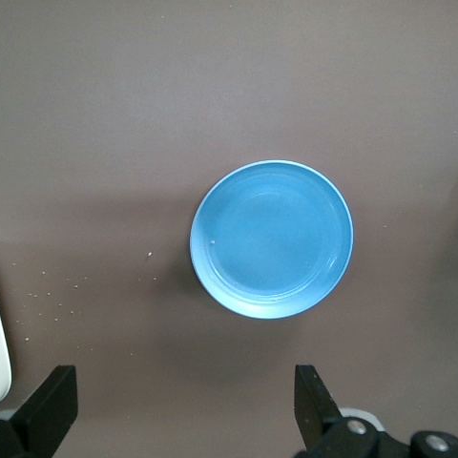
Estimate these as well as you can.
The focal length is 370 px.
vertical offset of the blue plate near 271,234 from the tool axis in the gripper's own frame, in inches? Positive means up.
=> 1.3
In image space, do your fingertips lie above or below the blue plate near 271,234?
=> Below.
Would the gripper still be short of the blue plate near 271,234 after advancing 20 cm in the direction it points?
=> Yep.
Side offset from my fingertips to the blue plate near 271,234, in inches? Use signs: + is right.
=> 3.4
